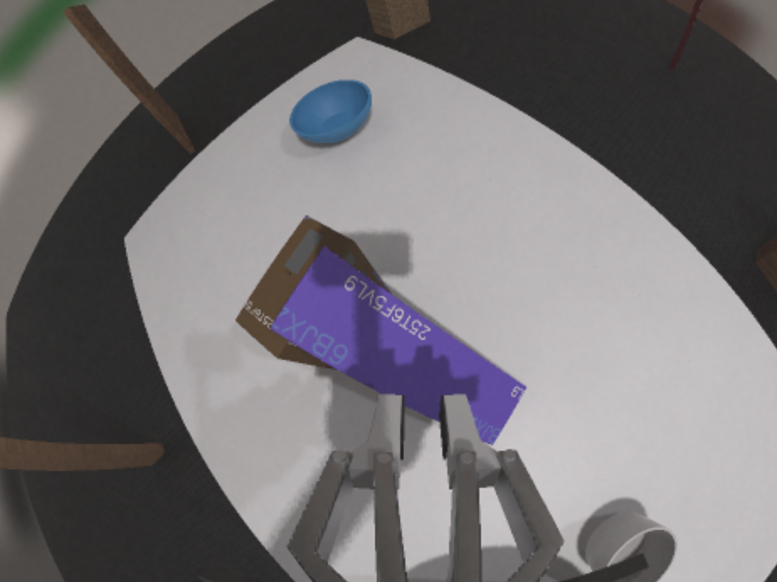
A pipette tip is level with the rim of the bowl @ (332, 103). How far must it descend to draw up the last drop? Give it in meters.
0.04 m
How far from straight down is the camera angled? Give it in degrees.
21 deg
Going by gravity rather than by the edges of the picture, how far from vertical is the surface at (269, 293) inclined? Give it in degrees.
90 deg
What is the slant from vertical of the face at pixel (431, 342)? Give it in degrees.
52 deg
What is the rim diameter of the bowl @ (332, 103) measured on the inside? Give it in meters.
0.11 m
